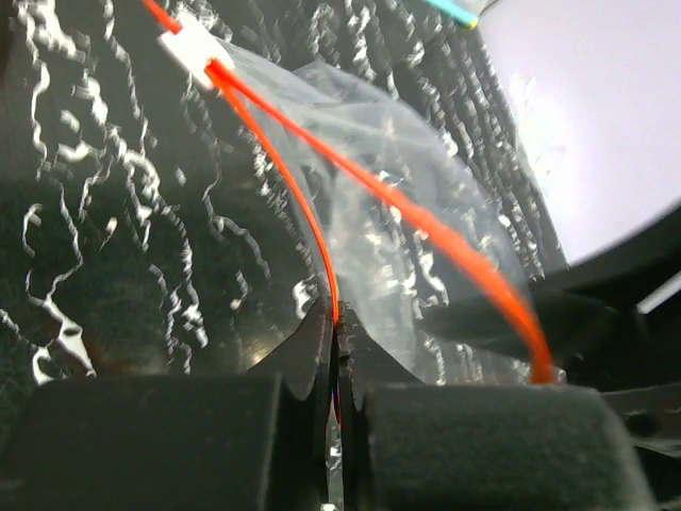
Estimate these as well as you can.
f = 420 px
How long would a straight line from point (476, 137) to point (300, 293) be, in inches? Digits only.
17.0
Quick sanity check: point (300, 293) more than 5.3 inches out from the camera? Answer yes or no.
Yes.
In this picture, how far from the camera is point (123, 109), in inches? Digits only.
10.6
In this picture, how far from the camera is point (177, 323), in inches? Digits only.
9.9
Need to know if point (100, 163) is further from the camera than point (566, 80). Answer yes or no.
No.
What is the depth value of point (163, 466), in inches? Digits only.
1.2
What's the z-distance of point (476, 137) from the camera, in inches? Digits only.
24.4
